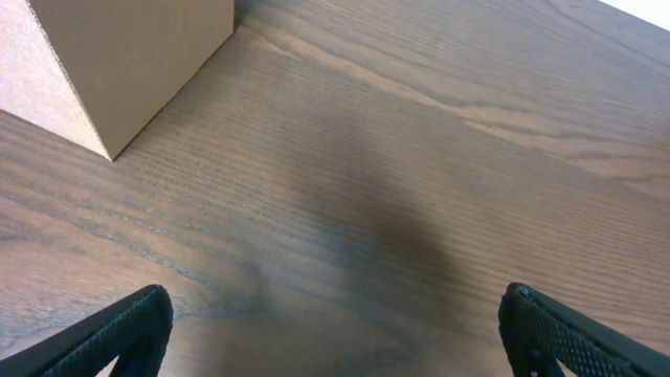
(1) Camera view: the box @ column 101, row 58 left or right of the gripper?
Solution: left
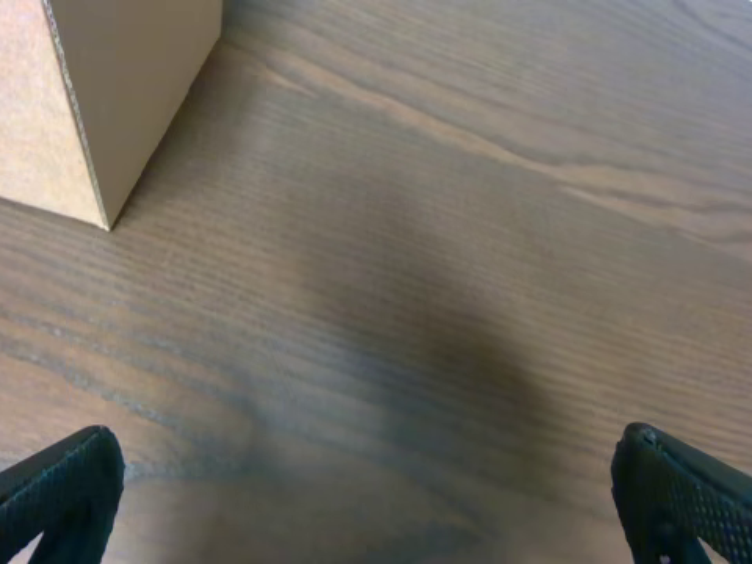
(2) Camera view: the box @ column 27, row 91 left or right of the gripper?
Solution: left
